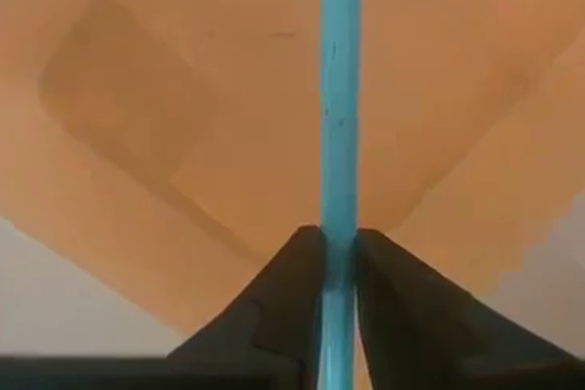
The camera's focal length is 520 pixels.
**What is the distance that the fingertips are from the pale teal pencil near (337, 66)? (Unit: cm)**
4.0

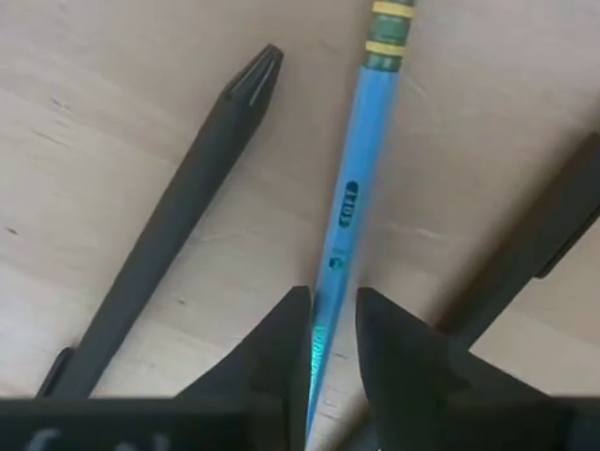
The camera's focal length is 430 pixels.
**What is the distance that the fingertips are from the teal pencil near (351, 197)? (Unit: cm)**
3.0

